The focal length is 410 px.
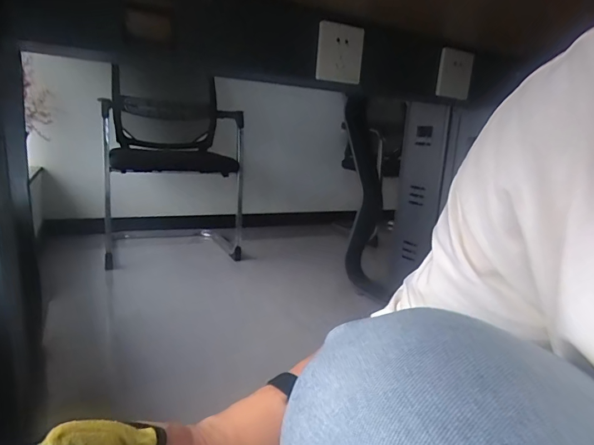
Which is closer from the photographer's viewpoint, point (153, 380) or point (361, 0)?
point (361, 0)

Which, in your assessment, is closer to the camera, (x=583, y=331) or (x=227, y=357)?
(x=583, y=331)

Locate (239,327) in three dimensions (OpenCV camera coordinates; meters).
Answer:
(-0.336, 0.616, 2.404)

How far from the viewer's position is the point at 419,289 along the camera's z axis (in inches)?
14.09

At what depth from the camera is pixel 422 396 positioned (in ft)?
0.516

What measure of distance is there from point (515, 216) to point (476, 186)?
0.119ft

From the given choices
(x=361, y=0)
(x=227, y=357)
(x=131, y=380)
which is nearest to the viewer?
(x=361, y=0)

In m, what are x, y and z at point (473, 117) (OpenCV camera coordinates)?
(0.454, -0.269, 1.058)

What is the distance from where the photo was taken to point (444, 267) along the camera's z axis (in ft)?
1.097

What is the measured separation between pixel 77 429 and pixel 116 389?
2026mm

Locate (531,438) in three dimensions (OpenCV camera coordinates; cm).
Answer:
(8.7, 8.0, 15.3)

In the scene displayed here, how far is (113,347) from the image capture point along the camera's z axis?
2002 mm

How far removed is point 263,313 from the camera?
2459 millimetres

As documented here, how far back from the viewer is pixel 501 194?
0.264 m

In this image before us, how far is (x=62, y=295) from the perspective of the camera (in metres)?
1.828

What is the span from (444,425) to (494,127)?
8.05 inches

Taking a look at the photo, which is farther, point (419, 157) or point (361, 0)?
point (419, 157)

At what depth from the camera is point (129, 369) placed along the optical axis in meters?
2.061

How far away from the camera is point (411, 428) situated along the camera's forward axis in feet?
0.498

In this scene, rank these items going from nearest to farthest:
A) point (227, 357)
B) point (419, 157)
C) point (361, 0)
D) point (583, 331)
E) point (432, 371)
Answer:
point (432, 371)
point (583, 331)
point (361, 0)
point (419, 157)
point (227, 357)

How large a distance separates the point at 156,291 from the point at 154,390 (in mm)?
528

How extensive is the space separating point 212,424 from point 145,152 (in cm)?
186.4

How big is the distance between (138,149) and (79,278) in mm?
658
